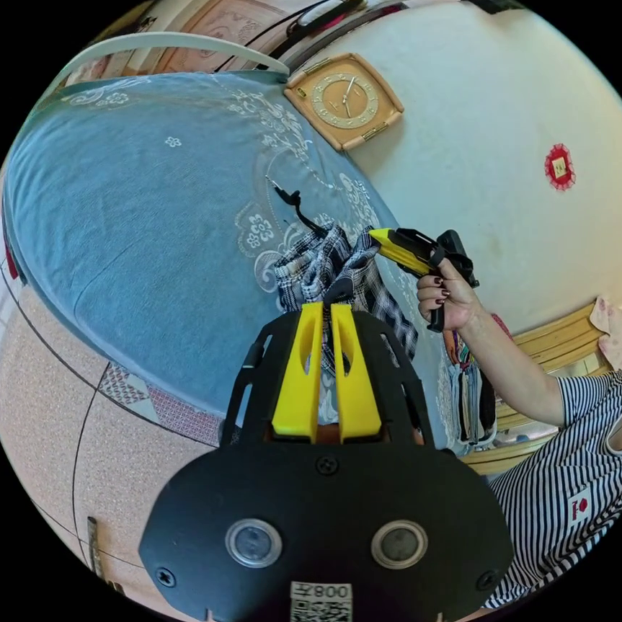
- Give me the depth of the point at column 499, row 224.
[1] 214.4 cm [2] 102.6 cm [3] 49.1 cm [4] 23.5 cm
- [2] 102.6 cm
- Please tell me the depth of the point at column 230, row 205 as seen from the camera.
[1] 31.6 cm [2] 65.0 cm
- [1] 31.6 cm
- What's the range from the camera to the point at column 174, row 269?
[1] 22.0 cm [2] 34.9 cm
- [1] 22.0 cm
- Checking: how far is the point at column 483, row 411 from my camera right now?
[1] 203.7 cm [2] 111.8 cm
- [2] 111.8 cm
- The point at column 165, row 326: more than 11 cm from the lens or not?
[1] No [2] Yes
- [2] Yes
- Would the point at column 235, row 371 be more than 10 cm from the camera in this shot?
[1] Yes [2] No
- [1] Yes
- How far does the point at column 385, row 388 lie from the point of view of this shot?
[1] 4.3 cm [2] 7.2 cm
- [2] 7.2 cm
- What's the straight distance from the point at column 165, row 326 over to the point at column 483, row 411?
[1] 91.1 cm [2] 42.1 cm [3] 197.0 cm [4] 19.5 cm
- [3] 197.0 cm
